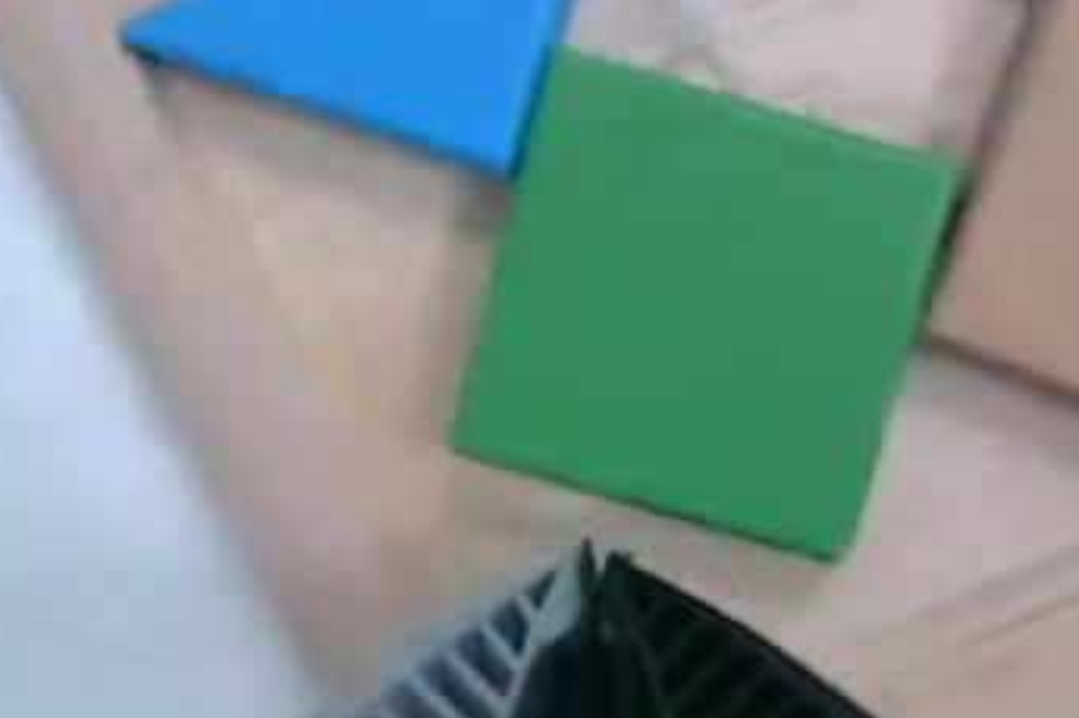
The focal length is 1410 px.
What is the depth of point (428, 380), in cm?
12.6
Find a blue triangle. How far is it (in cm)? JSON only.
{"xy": [406, 17], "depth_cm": 11.5}
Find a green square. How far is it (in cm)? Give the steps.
Position in the image: (713, 280)
Edges: (503, 247), (900, 363)
Span in the image = sqrt((900 - 503)^2 + (363 - 247)^2) = 414 px
True span: about 3.4 cm
Distance = focal length * true span / span in the image = 1410 * 3.4 / 414 = 11.6 cm
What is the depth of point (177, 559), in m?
0.128
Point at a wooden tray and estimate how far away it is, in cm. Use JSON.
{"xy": [1074, 603], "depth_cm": 12.6}
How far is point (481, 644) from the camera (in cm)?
11.1
